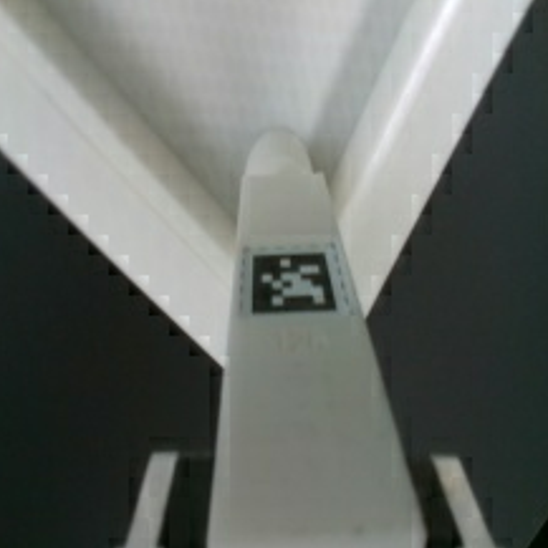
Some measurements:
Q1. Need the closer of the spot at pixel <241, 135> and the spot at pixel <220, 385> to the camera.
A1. spot at pixel <241, 135>

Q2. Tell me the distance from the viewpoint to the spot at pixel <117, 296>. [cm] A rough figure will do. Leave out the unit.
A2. 20

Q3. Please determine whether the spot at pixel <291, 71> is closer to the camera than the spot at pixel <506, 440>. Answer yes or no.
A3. Yes

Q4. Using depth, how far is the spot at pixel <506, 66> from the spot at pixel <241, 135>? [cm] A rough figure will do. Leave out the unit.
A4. 12

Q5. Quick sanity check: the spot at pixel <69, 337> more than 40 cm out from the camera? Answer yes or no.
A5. No

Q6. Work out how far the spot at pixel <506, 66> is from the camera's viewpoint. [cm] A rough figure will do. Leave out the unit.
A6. 18

